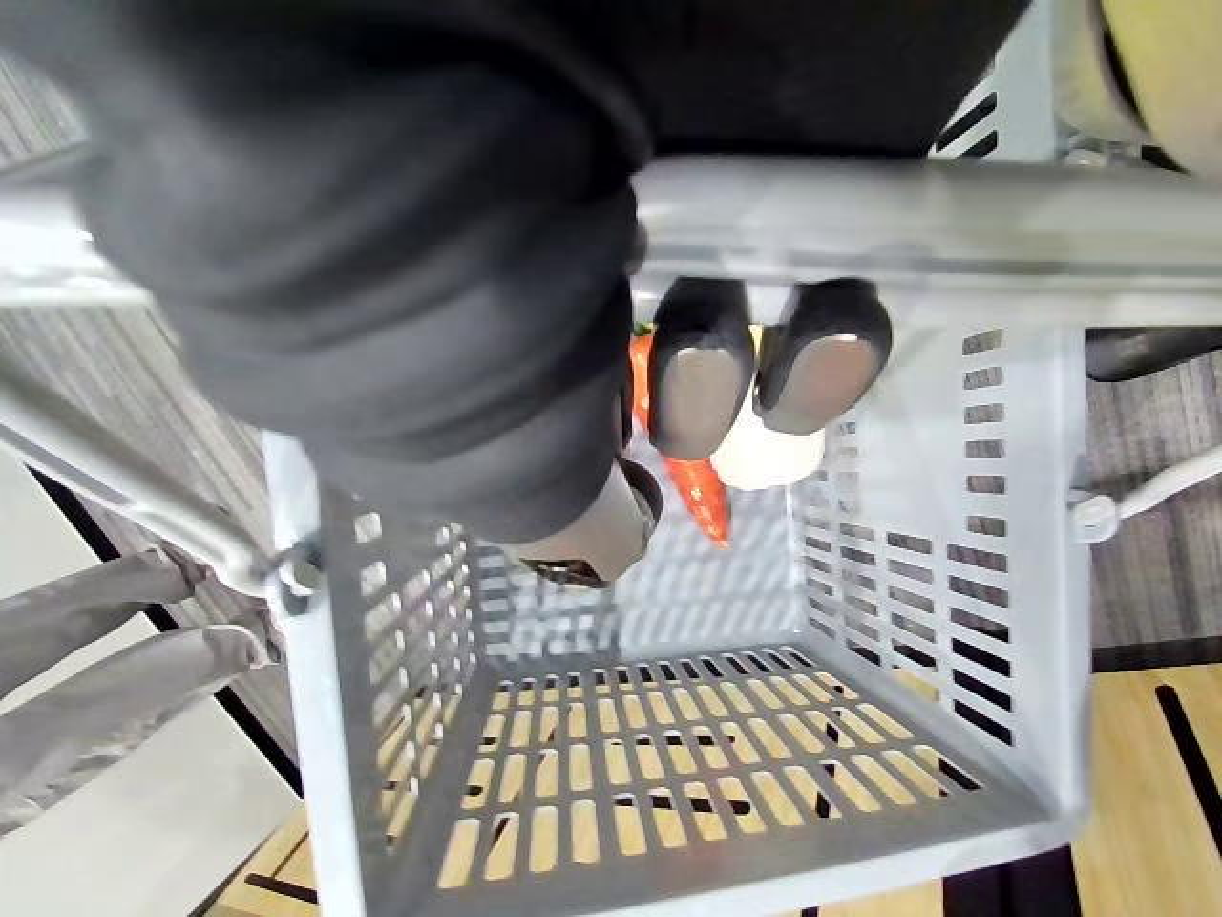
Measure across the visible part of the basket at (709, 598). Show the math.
Actual size: about 28.3 cm
Opposite edges: (289, 658), (1081, 546)
Size in pixels = sqrt((1081 - 289)^2 + (658 - 546)^2) = 800 px
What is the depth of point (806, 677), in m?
0.336
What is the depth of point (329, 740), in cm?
19.7
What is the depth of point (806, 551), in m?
0.387
